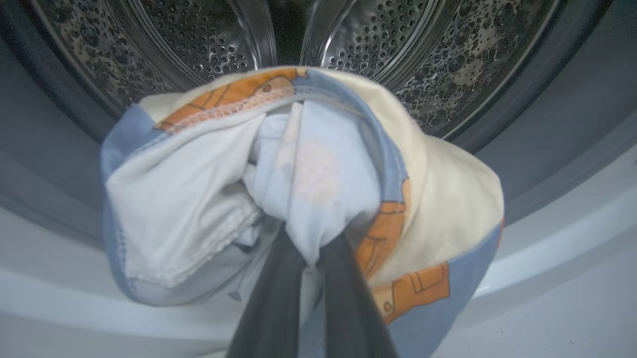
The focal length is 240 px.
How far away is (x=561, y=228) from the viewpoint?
0.545 ft

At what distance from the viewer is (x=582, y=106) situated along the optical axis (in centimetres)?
11.1

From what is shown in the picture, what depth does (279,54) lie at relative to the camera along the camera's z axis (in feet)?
1.14

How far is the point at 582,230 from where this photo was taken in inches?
6.38

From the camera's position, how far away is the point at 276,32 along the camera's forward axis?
32.8 cm

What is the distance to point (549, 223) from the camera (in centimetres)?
16.4

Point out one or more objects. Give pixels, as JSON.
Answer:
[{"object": "steel drum", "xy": [198, 30]}]

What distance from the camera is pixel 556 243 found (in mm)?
170
